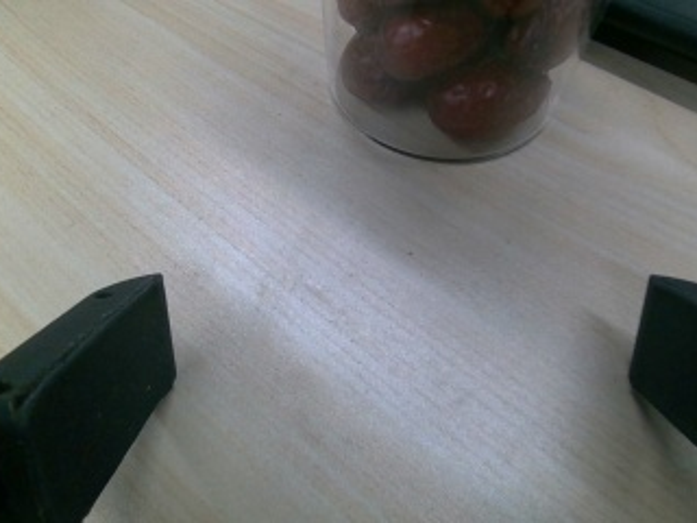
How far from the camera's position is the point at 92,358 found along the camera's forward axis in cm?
6.2

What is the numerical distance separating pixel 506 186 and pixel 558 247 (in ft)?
0.065

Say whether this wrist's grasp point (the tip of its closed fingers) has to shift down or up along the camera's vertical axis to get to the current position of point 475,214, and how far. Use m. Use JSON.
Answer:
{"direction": "up", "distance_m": 0.018}

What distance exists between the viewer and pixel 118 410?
2.67 inches

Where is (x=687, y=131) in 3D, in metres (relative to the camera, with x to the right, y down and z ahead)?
(0.091, -0.035, 0.124)

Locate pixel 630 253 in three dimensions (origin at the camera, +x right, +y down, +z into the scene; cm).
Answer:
(6.6, -0.2, 10.8)

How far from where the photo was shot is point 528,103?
0.108 meters

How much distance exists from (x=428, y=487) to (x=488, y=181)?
0.072 metres

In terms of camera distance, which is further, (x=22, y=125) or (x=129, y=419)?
(x=22, y=125)

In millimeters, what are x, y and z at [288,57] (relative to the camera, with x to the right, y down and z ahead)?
(-17, -60, 139)

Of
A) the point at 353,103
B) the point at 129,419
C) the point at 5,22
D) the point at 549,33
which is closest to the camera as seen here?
the point at 129,419

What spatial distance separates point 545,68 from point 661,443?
8.0cm

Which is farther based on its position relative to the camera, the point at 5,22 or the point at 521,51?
the point at 5,22

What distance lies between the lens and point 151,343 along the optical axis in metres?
0.075

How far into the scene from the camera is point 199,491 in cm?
8.8

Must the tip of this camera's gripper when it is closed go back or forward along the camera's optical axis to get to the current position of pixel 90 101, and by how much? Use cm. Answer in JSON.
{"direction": "forward", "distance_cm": 2.1}

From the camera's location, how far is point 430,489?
0.087 metres

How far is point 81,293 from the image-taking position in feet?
0.347

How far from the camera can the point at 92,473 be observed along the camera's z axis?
0.063 m

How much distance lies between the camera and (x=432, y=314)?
0.102m

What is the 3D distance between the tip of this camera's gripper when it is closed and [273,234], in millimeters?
32

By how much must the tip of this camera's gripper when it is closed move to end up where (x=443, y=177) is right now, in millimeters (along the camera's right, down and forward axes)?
(13, -28, 7)

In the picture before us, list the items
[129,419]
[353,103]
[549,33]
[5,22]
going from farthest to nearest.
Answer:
1. [5,22]
2. [353,103]
3. [549,33]
4. [129,419]

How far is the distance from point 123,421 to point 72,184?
0.248ft

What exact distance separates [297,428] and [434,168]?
7.0cm

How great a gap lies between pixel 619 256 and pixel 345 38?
80mm
